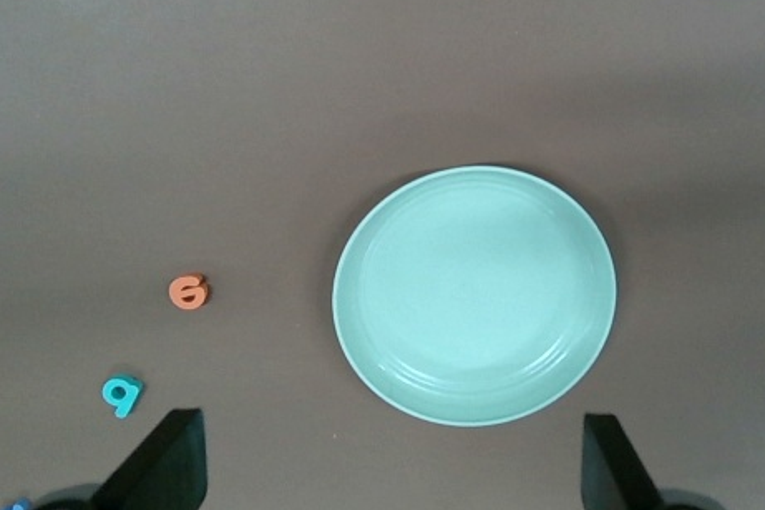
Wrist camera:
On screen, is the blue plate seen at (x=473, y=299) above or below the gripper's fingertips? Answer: Above.
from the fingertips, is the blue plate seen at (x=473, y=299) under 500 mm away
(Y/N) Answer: Y.
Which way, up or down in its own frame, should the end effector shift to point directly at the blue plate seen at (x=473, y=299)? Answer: Down.
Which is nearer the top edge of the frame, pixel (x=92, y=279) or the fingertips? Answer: Pixel (x=92, y=279).
